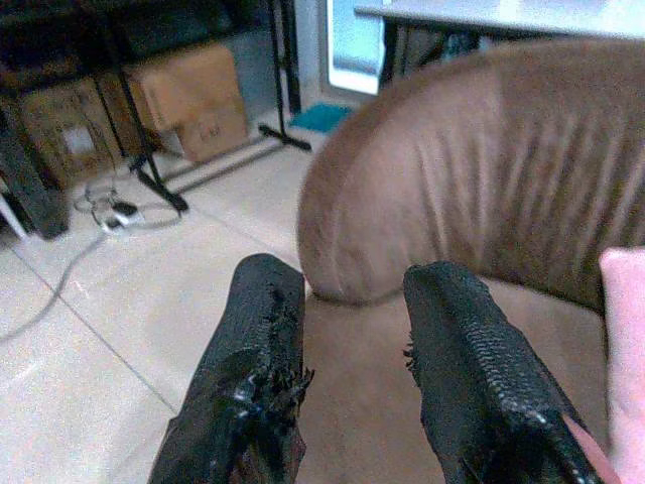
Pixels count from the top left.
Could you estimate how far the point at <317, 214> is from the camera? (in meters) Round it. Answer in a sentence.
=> The distance from the camera to the point at <317, 214> is 0.62 m.
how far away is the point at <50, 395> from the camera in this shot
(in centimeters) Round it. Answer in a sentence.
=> Seen from the camera, the point at <50, 395> lies at a depth of 101 cm.
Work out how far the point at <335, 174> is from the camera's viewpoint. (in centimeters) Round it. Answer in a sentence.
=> The camera is separated from the point at <335, 174> by 61 cm.
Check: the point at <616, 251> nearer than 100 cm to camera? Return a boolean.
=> true
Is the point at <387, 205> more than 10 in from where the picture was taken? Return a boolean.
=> true
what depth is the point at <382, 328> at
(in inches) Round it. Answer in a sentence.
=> The point at <382, 328> appears at a camera distance of 25 in.
